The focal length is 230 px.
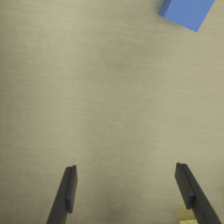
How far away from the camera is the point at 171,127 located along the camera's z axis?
0.28 metres

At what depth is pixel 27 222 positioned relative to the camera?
0.37 metres

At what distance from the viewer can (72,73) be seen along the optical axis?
0.25 meters

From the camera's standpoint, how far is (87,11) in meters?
0.22

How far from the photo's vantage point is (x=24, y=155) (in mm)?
308

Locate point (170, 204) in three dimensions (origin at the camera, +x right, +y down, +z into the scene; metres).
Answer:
(0.090, 0.141, 0.348)

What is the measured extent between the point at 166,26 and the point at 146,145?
0.485 ft

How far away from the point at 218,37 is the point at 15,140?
27.0 cm

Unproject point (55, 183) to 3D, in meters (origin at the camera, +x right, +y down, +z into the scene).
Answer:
(-0.082, 0.104, 0.332)

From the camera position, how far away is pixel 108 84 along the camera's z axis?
0.26 meters

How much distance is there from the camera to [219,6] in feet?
0.71

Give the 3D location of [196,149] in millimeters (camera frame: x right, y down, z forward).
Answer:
(111, 49, 298)

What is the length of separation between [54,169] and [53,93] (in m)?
0.12

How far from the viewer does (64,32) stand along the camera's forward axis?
0.760 ft

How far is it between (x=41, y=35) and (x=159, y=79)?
0.441 feet

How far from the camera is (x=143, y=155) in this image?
304mm
